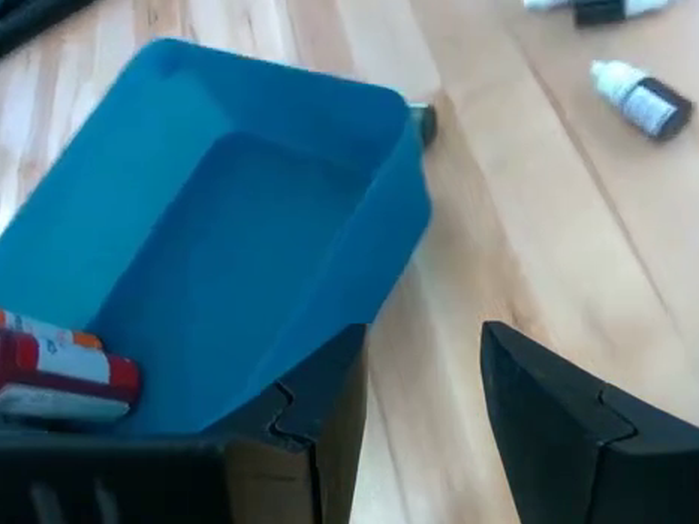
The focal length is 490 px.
remaining fingertip advance to the tray seen at x=262, y=213 ... 17.3 centimeters.
the tray seen at x=262, y=213 offset left or right of the jaws ... Left 8.0 centimeters.
